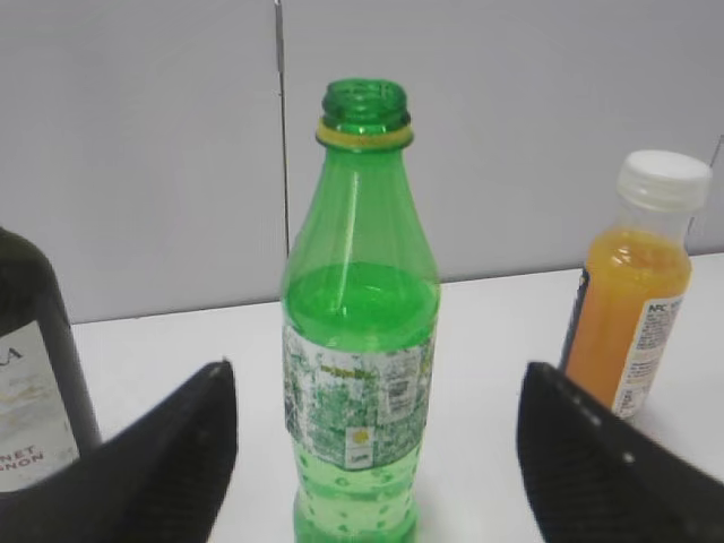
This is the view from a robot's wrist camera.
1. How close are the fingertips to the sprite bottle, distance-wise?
Distance from the fingertips to the sprite bottle: 7.8 centimeters.
